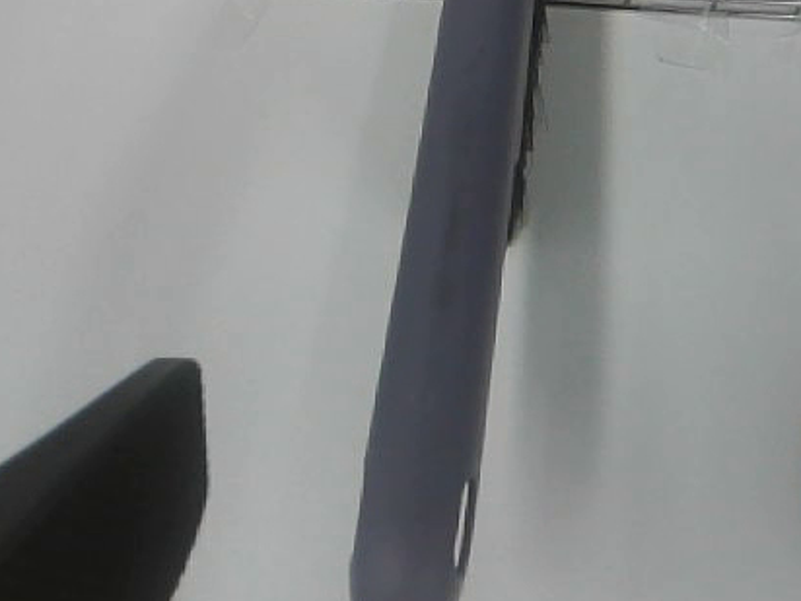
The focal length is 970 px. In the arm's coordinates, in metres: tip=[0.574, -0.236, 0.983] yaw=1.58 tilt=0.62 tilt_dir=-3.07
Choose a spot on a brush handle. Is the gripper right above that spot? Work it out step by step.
Brush handle: at (426, 430)
Going straight down, the gripper lands at: (523, 430)
Gap right in the picture ~ -0.022 m
Gap up in the picture ~ 0.000 m
Picture right, in the arm's axes = (cos(yaw), sin(yaw)) = (cos(1.58), sin(1.58)) = (-0.009, 1.000)
Picture up, in the arm's axes = (-sin(yaw), cos(yaw)) = (-1.000, -0.009)
Move = gap right * picture right + gap up * picture up = -0.022 * (-0.009, 1.000) + 0.000 * (-1.000, -0.009) = (0.000, -0.022) m
New position = tip + move = (0.574, -0.236) + (0.000, -0.022) = (0.574, -0.258) m
Length of the move = sqrt(0.000**2 + (-0.022)**2) = 0.022 m
Lined up (within 0.02 m)? 0.022 >= 0.02, so no
